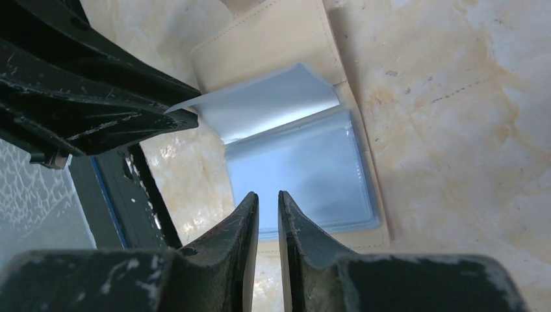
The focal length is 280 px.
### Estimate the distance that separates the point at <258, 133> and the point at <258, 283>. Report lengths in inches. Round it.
5

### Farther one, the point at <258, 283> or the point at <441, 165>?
point at <258, 283>

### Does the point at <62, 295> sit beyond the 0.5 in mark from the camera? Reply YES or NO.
YES.

